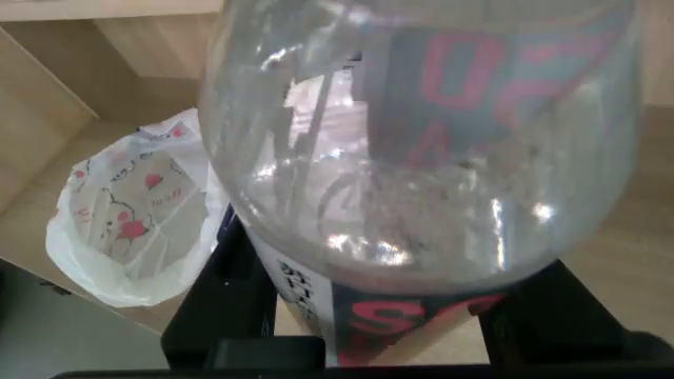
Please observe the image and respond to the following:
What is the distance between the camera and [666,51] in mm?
382

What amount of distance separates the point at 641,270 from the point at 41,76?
102.9 centimetres

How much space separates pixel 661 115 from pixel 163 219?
2.375ft

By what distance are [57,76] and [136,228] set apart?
42.0cm

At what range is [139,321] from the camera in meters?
0.46

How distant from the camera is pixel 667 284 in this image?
0.34 m

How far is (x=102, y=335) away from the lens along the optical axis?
1307 millimetres

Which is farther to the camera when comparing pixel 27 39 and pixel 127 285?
pixel 27 39

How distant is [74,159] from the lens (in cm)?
73.4

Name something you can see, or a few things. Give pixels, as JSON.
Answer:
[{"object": "bottle", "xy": [422, 158]}]

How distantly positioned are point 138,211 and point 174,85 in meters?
0.39

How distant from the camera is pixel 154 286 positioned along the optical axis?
0.44m

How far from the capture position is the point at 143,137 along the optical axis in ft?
1.92

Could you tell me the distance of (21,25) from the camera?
641 mm

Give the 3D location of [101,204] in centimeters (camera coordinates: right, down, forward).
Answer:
(-38.3, 3.0, 55.6)

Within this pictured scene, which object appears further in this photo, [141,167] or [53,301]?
[53,301]

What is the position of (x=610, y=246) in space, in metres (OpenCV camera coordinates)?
(0.304, 0.067, 0.374)

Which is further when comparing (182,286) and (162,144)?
(162,144)
